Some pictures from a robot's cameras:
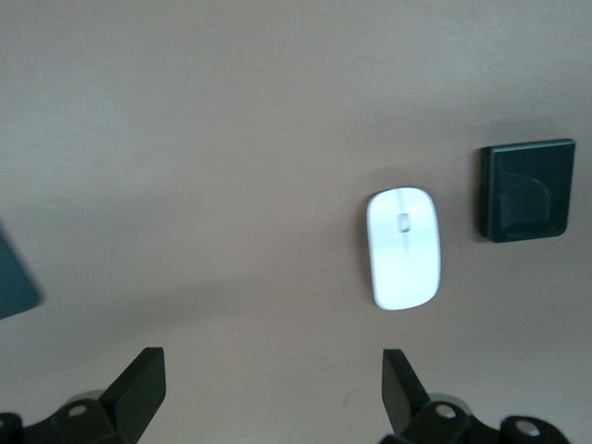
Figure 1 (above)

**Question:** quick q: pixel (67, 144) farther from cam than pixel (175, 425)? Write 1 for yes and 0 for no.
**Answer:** 0

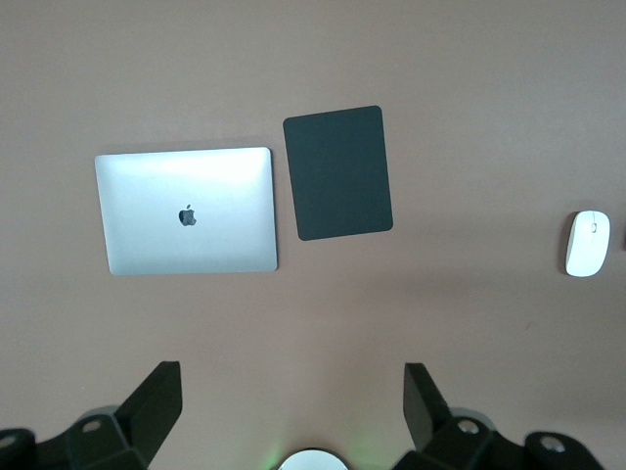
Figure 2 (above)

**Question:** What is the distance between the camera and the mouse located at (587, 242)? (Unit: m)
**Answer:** Its depth is about 0.625m.

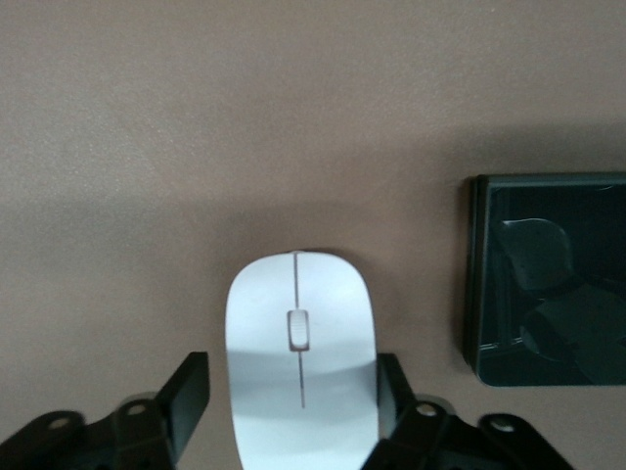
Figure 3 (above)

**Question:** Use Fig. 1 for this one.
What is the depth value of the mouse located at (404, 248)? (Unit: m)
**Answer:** Looks like 0.311m.

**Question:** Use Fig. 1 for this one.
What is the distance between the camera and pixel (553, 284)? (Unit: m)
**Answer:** Depth: 0.351m.

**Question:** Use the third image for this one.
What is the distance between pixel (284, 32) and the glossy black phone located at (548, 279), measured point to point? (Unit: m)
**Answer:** Best guess: 0.134m.

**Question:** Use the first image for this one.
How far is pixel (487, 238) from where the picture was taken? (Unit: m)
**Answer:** Looks like 0.325m.

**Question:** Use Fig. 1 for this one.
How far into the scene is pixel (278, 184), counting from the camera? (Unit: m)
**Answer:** Around 0.315m.

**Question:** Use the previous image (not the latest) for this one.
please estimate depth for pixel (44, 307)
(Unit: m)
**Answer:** Roughly 0.700m from the viewpoint.

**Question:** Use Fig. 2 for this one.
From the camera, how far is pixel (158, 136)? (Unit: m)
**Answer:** Roughly 0.641m from the viewpoint.

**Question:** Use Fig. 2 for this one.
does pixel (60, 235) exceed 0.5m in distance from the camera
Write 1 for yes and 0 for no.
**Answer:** 1

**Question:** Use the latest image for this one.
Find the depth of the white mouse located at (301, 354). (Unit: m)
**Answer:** About 0.145m.

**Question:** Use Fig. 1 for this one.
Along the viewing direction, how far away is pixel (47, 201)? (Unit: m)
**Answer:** Approximately 0.309m.

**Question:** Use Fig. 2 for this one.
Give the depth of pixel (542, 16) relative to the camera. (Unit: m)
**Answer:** Estimated at 0.590m.

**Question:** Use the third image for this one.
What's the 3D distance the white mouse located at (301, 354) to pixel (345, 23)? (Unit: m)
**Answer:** I'd say 0.123m.

